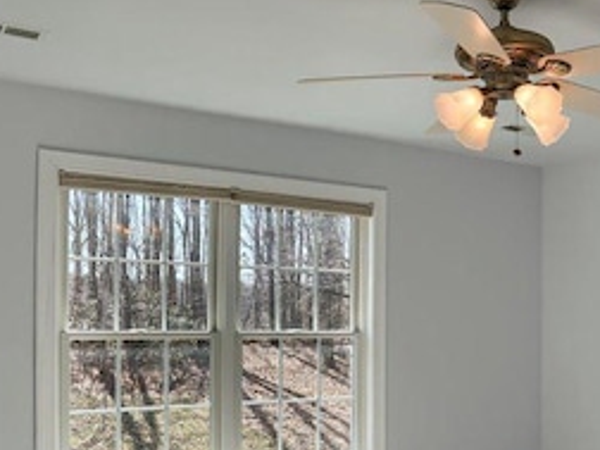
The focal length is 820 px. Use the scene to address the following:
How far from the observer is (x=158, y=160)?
4.37 metres

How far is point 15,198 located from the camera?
13.4ft

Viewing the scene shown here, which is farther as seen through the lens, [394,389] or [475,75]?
[394,389]

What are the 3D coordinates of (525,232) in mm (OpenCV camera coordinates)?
(1503, 39, 5386)

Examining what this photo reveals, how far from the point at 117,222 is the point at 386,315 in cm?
156

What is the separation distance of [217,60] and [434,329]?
2223 millimetres

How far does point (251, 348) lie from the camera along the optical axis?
455 cm

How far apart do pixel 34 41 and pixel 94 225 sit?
103 centimetres

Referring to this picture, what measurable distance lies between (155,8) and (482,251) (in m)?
2.83

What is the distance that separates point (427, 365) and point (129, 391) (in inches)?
68.8

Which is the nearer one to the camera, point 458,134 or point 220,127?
point 458,134

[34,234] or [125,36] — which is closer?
[125,36]

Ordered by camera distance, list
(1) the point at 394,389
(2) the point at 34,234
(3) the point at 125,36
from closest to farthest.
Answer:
(3) the point at 125,36, (2) the point at 34,234, (1) the point at 394,389

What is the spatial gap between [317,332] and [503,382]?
4.49 feet

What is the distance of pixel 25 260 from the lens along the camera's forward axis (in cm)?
406

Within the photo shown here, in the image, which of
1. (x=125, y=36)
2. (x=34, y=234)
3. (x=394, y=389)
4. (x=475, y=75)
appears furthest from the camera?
(x=394, y=389)

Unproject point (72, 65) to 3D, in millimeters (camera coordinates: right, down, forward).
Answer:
(-912, -644, 3802)

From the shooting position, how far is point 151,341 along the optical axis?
432 centimetres

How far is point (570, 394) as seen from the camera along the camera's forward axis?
512cm

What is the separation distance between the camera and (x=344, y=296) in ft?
16.0

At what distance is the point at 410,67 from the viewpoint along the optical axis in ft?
11.5

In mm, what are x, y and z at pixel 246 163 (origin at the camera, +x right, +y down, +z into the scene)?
(-259, -315, 4584)

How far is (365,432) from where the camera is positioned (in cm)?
476
